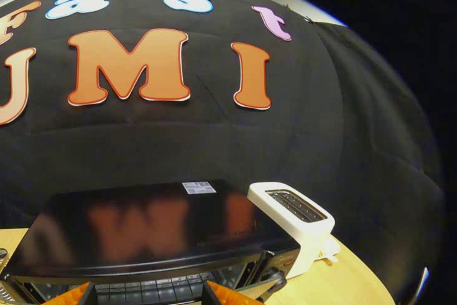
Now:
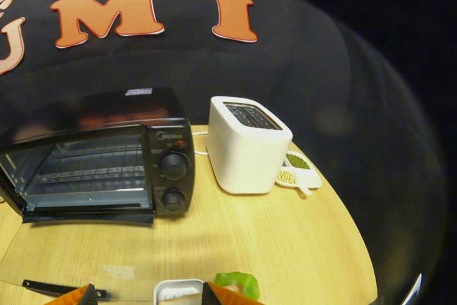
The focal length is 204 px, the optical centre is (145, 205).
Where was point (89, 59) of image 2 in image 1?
[104, 127]
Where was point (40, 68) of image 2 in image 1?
[42, 129]
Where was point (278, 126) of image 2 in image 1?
[321, 213]
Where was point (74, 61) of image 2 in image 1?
[86, 126]
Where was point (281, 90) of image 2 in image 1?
[287, 160]
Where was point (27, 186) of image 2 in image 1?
hidden
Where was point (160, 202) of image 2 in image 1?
out of view
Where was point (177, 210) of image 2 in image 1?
out of view
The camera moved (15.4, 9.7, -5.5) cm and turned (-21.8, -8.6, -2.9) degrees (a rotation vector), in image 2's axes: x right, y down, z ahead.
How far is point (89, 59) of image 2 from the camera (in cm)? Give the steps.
Same point in image 1: (104, 127)
Lens distortion: too large to triangulate
Estimated depth ≈ 46.9 cm
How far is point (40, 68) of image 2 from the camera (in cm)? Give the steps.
Same point in image 1: (42, 129)
Lens distortion: too large to triangulate
Estimated depth ≈ 47.9 cm
